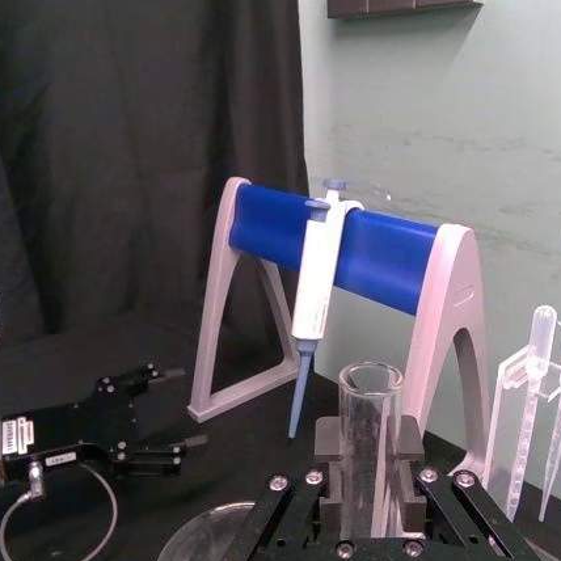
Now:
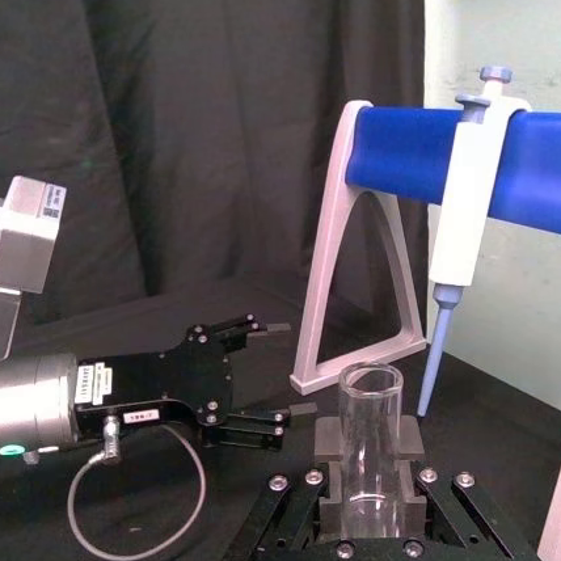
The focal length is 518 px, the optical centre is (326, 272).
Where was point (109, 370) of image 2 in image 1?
[30, 423]
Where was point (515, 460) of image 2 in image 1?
hidden
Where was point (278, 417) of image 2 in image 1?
[176, 449]
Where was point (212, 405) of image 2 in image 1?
[122, 445]
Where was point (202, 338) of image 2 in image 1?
[110, 388]
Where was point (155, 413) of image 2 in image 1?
[73, 455]
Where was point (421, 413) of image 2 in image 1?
[291, 435]
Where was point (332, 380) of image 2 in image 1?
[224, 408]
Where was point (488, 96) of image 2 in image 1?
[329, 200]
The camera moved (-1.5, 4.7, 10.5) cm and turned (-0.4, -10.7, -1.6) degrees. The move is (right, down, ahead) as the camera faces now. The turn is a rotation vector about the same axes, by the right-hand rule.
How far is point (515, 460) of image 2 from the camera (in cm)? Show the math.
Match in image 1: hidden, so can't triangulate
Estimated depth ≈ 43.0 cm
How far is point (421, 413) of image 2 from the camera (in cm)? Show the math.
Match in image 1: (291, 435)
Lens distortion: small
Without the rotation = (291, 435) rotated by (0.4, 10.7, 1.6) degrees = (384, 432)
Parallax in x = 384 − 421 = -37 px
Pixels from centre = 384 − 326 = 58 px
Depth = (focal length × move right − pixels from centre × move ahead) / parallax = (518 × (-1.5) − 58 × 10.5) / (-37) = (-777 − 609) / (-37) = -1386 / (-37) = 37.5 cm
